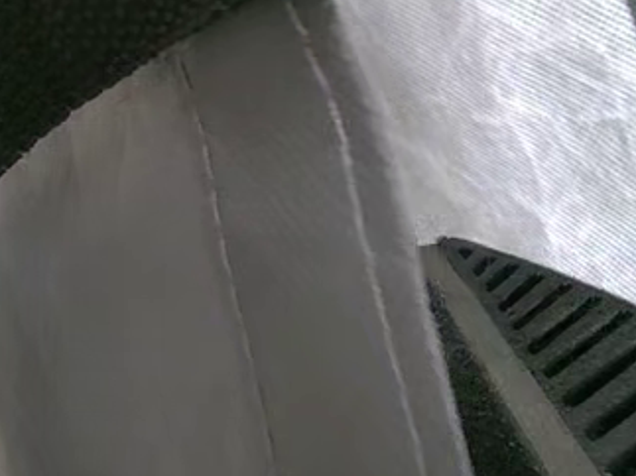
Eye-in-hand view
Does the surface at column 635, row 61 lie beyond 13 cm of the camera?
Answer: yes
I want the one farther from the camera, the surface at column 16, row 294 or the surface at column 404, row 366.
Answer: surface at column 16, row 294
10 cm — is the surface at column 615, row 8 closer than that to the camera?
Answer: no
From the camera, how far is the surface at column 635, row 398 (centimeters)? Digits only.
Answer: 8.5
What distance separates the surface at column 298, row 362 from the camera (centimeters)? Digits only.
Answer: 8.6
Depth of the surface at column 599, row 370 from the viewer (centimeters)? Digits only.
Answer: 8.8
